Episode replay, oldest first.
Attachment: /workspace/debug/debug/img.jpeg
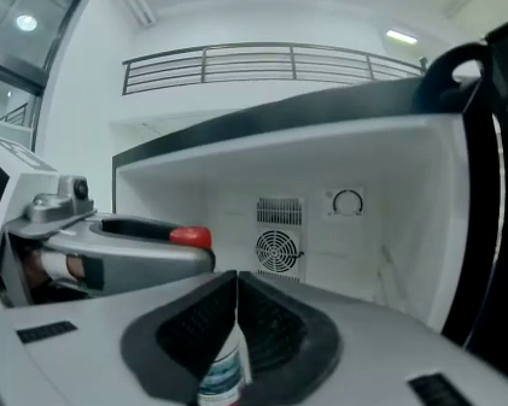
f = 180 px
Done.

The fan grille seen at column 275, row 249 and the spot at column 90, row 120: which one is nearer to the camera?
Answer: The fan grille seen at column 275, row 249, by the look of it.
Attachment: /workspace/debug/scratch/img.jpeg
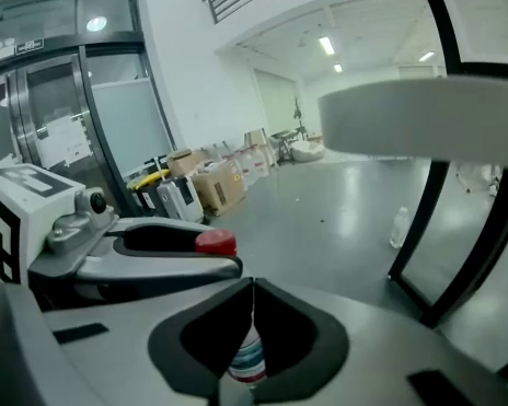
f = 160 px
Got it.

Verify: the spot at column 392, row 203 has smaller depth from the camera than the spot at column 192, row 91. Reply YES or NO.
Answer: YES
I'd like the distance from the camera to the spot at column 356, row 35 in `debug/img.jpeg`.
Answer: Roughly 2.59 meters from the viewpoint.
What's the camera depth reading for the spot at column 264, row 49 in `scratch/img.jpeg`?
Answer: Close to 3.09 meters.
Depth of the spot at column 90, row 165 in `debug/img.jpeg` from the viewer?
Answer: Maybe 2.14 meters.
